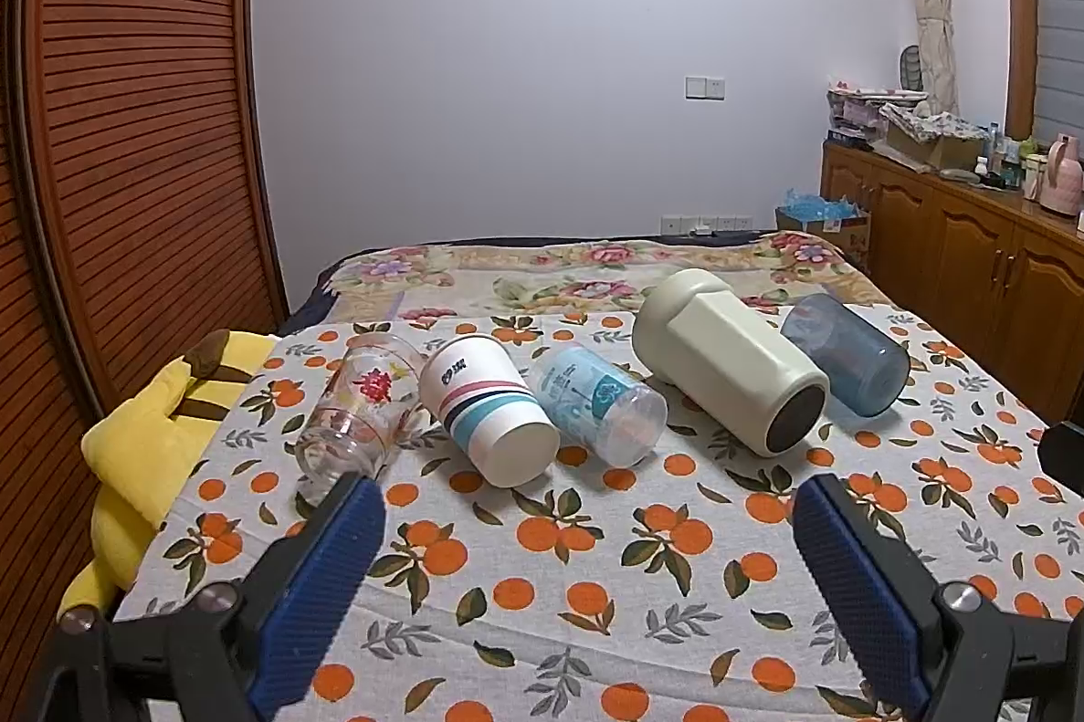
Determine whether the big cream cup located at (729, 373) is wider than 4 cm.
yes
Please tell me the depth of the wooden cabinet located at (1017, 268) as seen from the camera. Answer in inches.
50.0 in
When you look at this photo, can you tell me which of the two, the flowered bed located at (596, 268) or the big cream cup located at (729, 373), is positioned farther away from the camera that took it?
the flowered bed
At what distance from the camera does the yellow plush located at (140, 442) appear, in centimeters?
42.4 cm
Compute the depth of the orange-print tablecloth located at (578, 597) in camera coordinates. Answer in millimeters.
259 mm
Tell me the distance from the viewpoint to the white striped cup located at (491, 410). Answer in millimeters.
318 mm
